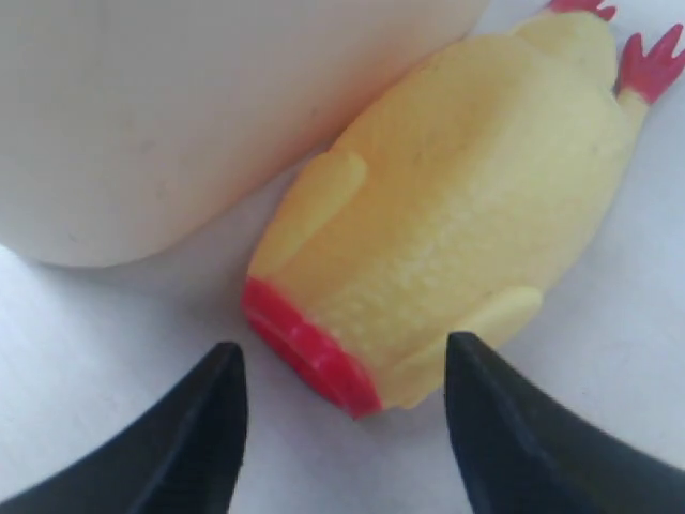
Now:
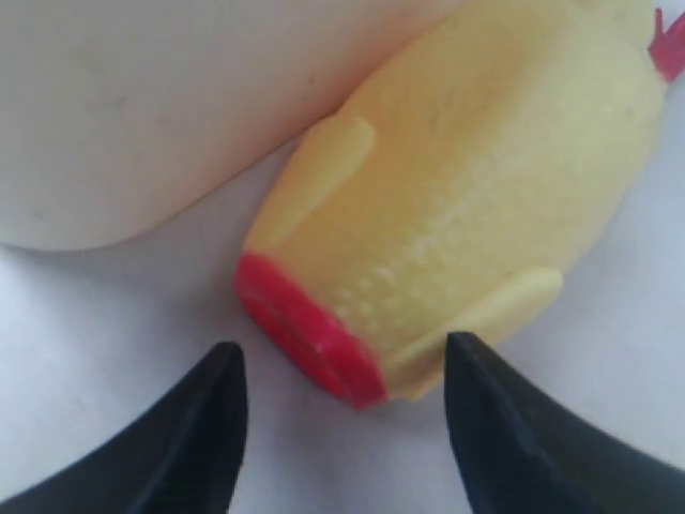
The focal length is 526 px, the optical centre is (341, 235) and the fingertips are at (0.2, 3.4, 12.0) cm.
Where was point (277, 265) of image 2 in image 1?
[278, 289]
